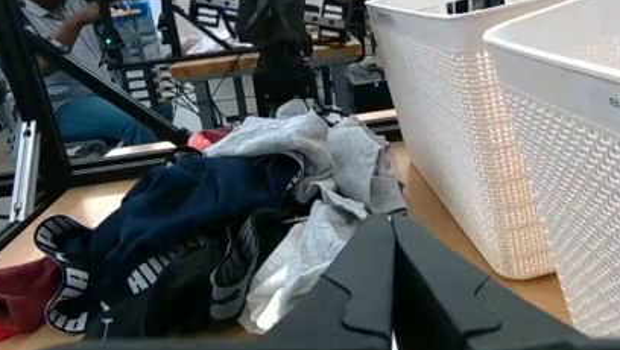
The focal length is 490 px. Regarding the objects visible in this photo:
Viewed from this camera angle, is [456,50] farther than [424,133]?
No

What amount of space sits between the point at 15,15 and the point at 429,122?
619mm

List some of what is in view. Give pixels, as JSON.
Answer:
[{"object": "person", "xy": [61, 31]}]

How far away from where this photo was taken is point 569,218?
0.23 metres

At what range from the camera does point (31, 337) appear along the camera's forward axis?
0.45 m

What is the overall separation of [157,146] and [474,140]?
2.313 feet

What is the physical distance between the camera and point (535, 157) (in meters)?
0.23

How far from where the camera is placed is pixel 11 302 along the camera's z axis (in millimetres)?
441

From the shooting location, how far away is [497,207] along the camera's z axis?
0.37 m

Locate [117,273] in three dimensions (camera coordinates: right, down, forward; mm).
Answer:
(-156, 80, 414)

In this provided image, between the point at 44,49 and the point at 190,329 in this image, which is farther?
the point at 44,49

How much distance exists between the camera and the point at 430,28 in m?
0.35

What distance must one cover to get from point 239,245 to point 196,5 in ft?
0.98

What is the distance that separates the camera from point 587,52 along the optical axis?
9.83 inches

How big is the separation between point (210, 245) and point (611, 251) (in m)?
0.29

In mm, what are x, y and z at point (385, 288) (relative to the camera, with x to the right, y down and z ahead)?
(11, 16, 71)

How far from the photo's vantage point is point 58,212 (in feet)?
2.51

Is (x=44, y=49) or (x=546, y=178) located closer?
(x=546, y=178)
